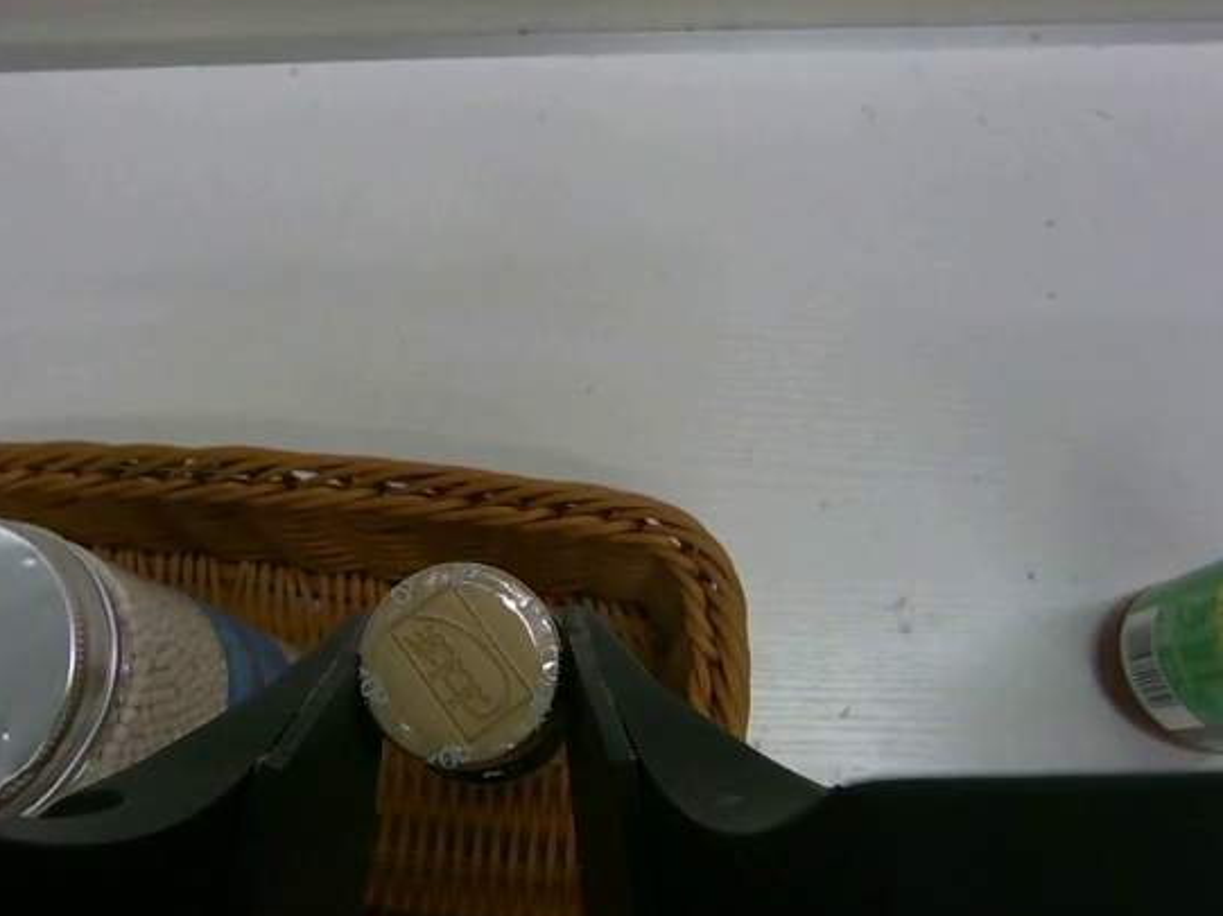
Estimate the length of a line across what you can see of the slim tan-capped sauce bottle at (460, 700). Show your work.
True size ≈ 3.1 cm
Endpoints: (460, 564), (460, 776)
Apparent size = 776 - 564 = 212 px
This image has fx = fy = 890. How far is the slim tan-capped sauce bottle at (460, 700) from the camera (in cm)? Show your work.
Depth = focal length · true size / apparent size = 890 · 3.1 / 212 = 13.0 cm
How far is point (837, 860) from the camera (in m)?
0.036
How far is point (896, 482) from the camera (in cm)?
31.0
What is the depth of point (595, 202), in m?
0.361
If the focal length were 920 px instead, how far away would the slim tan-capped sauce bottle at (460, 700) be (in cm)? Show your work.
Depth = focal length · true size / apparent size = 920 · 3.1 / 212 = 13.5 cm
